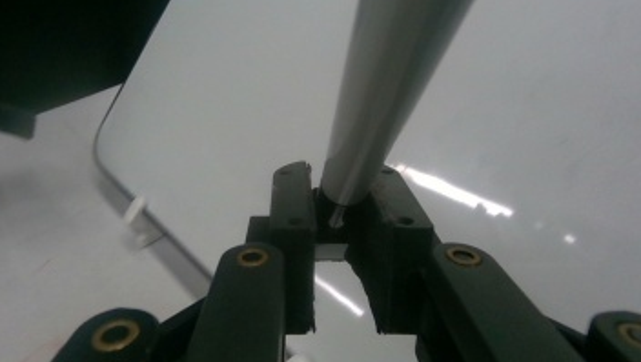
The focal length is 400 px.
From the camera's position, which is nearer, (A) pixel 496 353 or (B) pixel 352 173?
(A) pixel 496 353

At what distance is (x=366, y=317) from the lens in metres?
0.172

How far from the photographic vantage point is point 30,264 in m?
0.281

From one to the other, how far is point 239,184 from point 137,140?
123mm

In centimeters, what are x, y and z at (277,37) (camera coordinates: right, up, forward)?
(-2.9, 9.8, 26.6)

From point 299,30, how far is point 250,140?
82 millimetres

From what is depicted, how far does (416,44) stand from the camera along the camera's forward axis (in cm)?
5.1

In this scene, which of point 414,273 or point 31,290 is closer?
point 414,273

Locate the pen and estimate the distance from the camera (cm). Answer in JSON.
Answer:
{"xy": [396, 55], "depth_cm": 5.3}

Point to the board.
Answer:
[552,91]

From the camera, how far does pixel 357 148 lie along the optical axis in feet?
0.242

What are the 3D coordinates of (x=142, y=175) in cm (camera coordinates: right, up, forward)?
(-13.1, 0.4, 28.5)

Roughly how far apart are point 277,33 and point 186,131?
0.094 metres

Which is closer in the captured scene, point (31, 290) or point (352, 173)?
point (352, 173)

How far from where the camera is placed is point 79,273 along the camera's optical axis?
0.272 metres

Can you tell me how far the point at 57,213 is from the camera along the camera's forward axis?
32.4cm

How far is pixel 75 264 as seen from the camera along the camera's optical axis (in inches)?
10.97

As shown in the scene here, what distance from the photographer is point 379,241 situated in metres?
0.084
